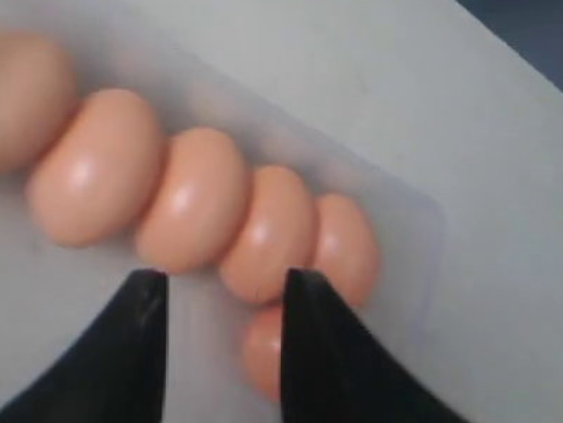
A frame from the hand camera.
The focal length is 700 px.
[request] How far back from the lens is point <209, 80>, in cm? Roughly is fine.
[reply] around 31 cm
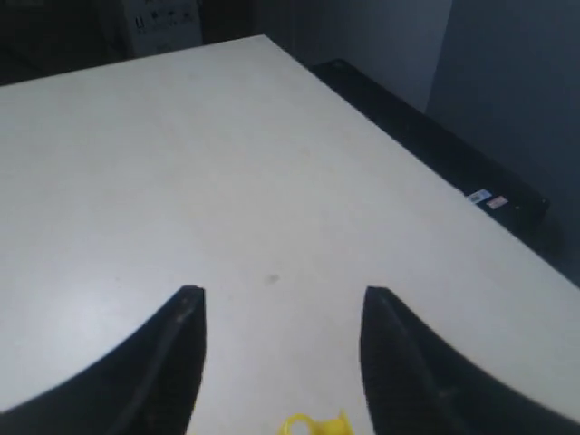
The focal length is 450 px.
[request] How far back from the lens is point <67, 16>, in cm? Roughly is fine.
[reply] around 148 cm
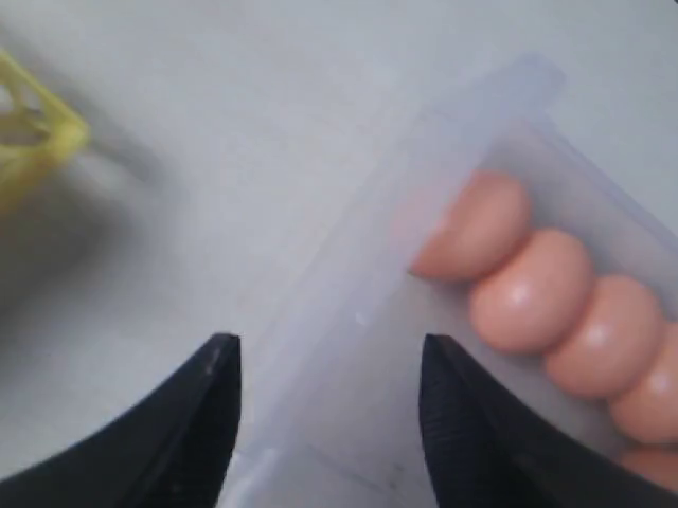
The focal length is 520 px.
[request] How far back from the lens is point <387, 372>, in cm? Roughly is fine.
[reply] around 23 cm
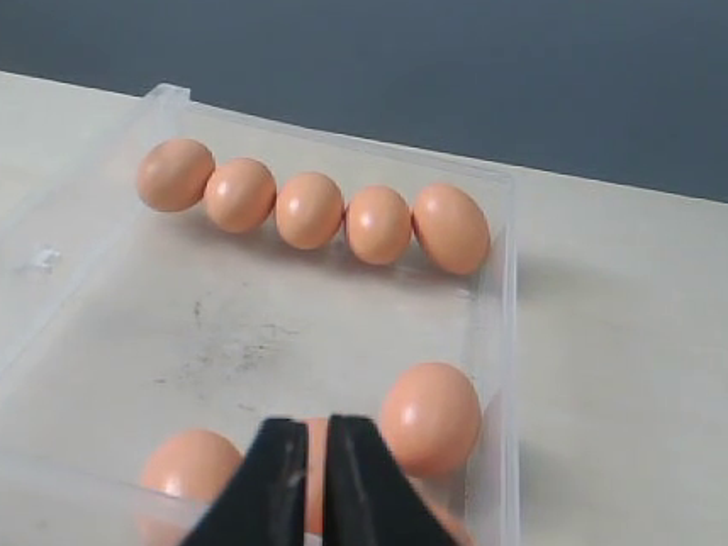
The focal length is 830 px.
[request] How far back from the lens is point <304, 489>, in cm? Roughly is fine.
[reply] around 10 cm
